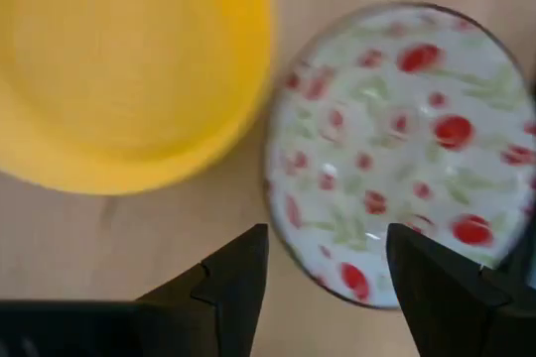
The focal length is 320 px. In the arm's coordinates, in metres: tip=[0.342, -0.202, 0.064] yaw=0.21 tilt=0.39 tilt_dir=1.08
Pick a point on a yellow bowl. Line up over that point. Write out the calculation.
Yellow bowl: at (117, 83)
Going straight down, the gripper lands at: (275, 210)
Offset right in the picture ≈ -0.072 m
Offset up in the picture ≈ 0.059 m
Picture right, in the arm's axes = (cos(yaw), sin(yaw)) = (cos(0.21), sin(0.21)) = (0.978, 0.208)
Picture up, in the arm's axes = (-sin(yaw), cos(yaw)) = (-0.208, 0.978)
Move = offset right × picture right + offset up × picture up = -0.072 × (0.978, 0.208) + 0.059 × (-0.208, 0.978) = (-0.083, 0.043) m
Target = tip + move = (0.342, -0.202) + (-0.083, 0.043) = (0.259, -0.159) m
Distance to move = √((-0.083)² + 0.043²) = 0.093 m
Lined up before the move (within 0.02 m)? 0.093 ≥ 0.02, so no
